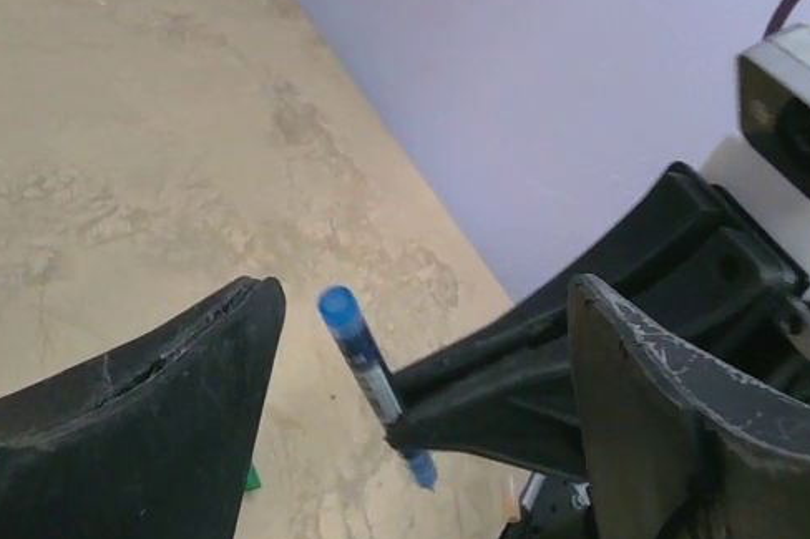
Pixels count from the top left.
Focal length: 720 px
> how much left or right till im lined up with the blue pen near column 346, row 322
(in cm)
Left 2.0 cm.
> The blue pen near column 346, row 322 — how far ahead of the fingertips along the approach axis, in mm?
9 mm.
